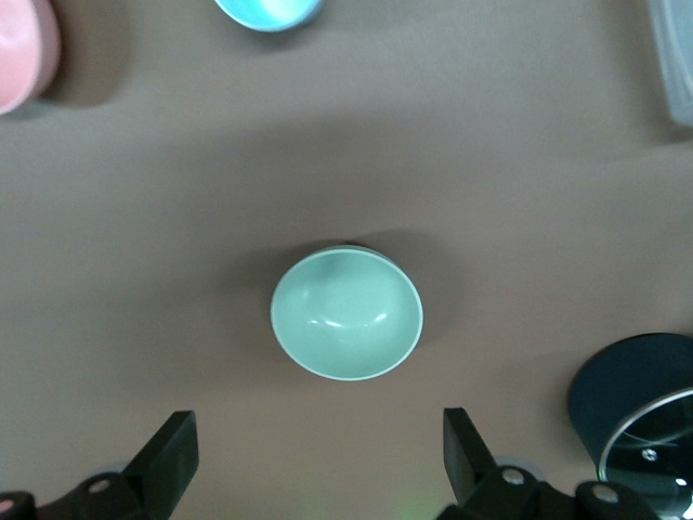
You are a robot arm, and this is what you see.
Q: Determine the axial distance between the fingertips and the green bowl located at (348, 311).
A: 257 mm
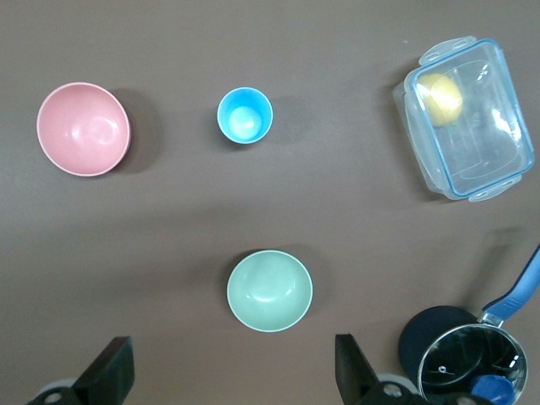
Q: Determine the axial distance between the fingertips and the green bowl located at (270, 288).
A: 412 mm
